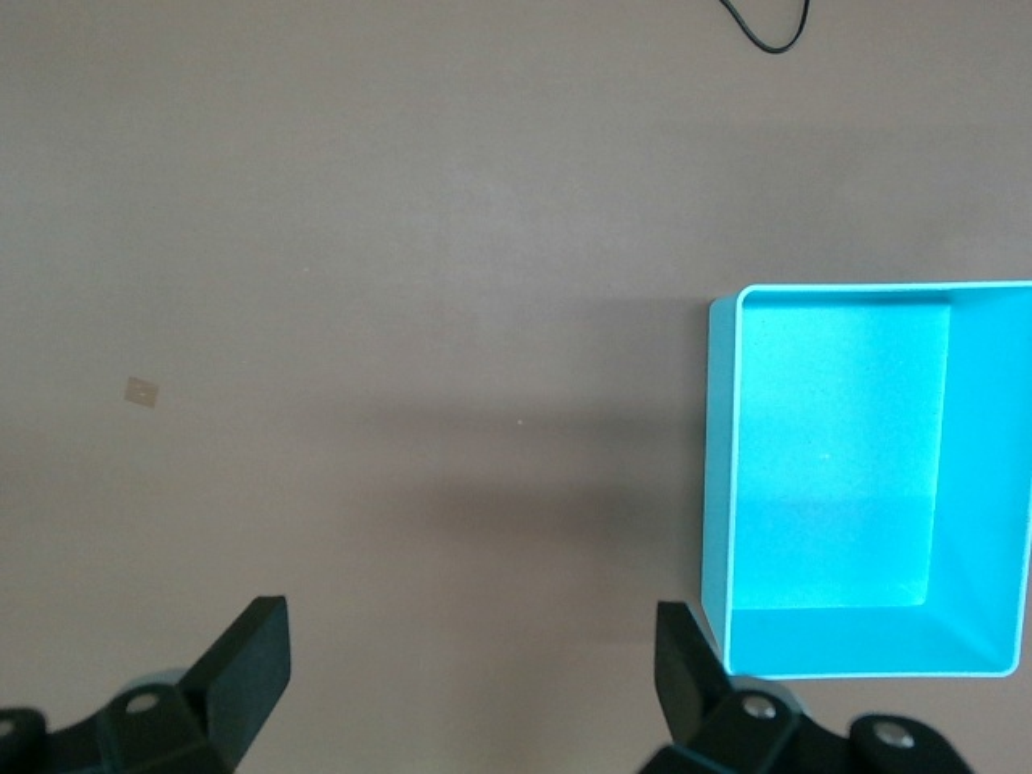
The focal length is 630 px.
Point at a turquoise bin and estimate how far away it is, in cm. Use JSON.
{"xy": [868, 407], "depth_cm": 57.8}
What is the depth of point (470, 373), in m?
0.576
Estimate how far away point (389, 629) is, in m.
0.609
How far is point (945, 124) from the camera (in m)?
0.546
